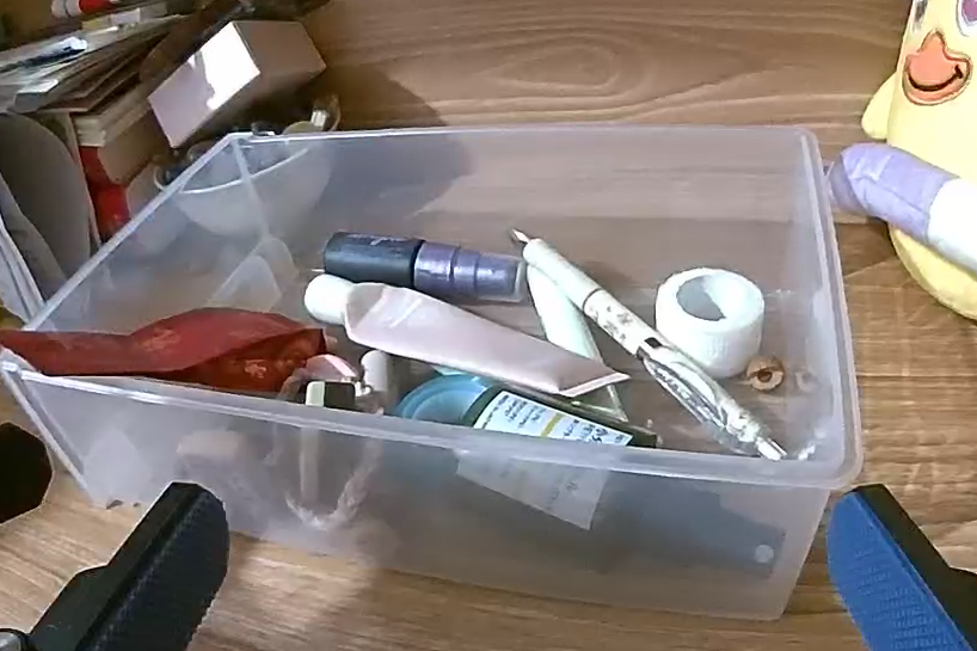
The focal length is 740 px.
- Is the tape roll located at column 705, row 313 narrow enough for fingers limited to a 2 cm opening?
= Nope.
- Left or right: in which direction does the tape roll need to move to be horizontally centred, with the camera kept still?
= left
